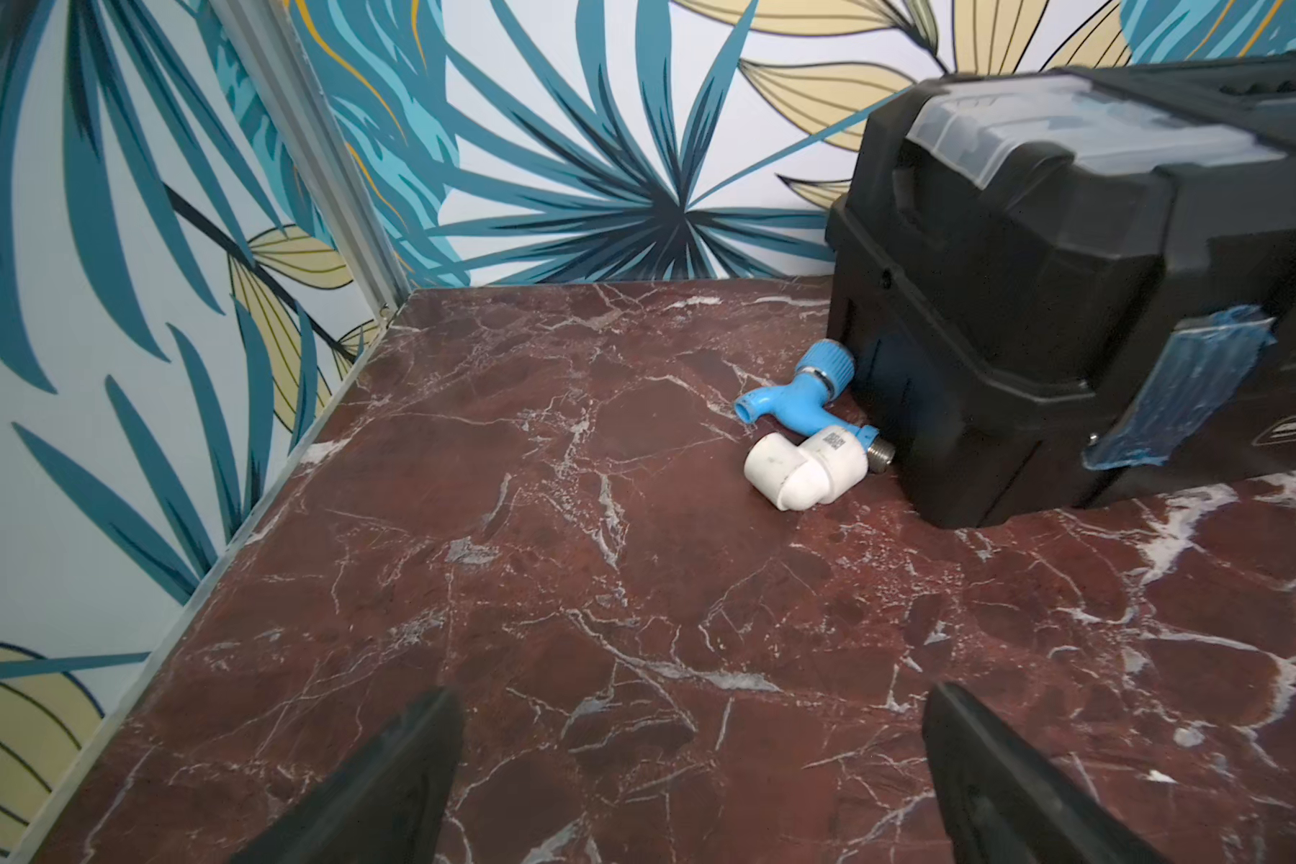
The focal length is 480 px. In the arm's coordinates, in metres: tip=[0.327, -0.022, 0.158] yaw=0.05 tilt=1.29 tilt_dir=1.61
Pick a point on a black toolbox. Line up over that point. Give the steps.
Black toolbox: at (1106, 304)
Spot straight below the gripper: (684, 846)
Error right in the picture: about 0.152 m
Error up in the picture: about 0.124 m
Picture right, in the arm's axes = (cos(yaw), sin(yaw)) = (cos(0.05), sin(0.05)) = (0.999, 0.050)
Picture up, in the arm's axes = (-sin(yaw), cos(yaw)) = (-0.050, 0.999)
Move = error right * picture right + error up * picture up = 0.152 * (0.999, 0.050) + 0.124 * (-0.050, 0.999) = (0.146, 0.131) m
Goal = tip + move = (0.327, -0.022) + (0.146, 0.131) = (0.473, 0.109) m
Length of the move = sqrt(0.146^2 + 0.131^2) = 0.196 m
Lined up already (within 0.02 m)? 0.196 >= 0.02, so no
